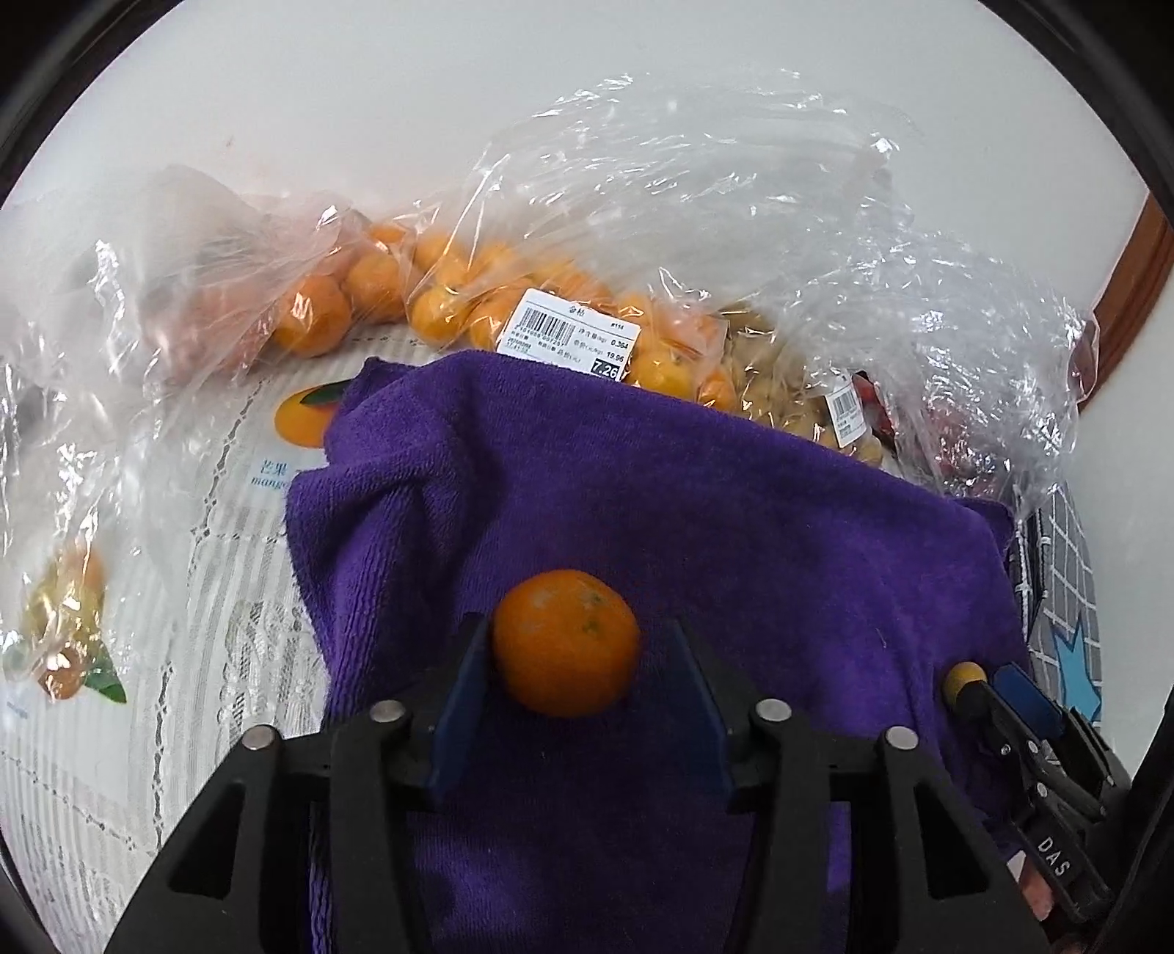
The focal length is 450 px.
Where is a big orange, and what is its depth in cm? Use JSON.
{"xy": [564, 630], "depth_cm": 10.9}
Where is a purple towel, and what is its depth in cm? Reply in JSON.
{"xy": [475, 472], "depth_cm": 14.8}
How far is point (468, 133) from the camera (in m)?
0.175
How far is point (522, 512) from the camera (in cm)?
16.1
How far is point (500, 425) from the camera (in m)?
0.158
